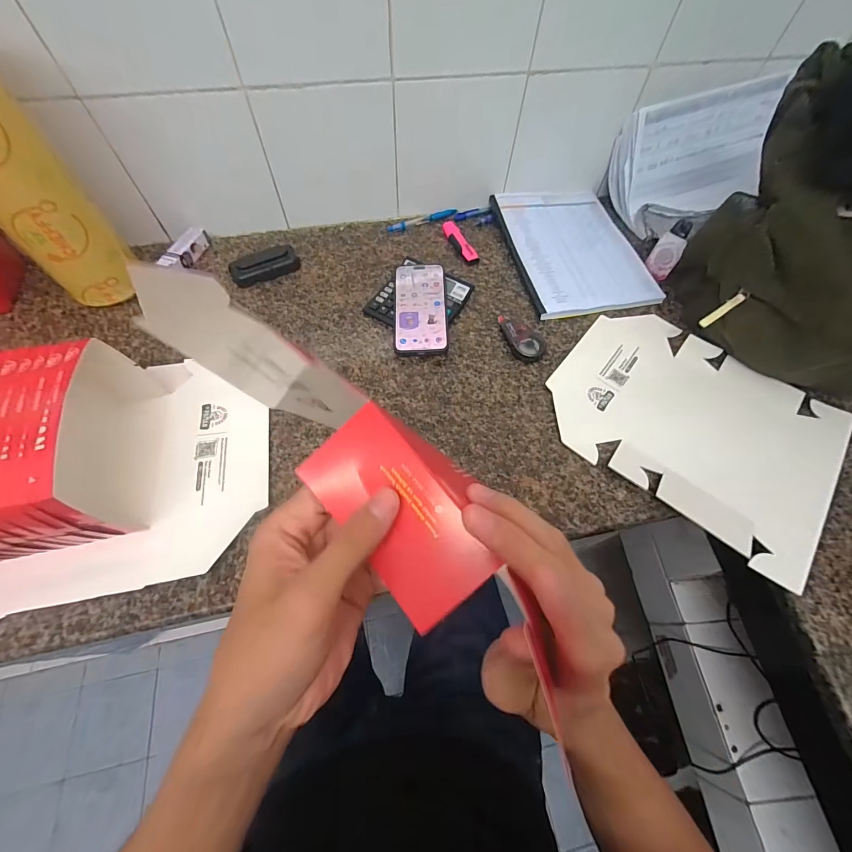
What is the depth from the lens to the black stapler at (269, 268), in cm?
58.9
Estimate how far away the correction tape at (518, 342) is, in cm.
54.7
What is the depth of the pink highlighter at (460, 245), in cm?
64.1
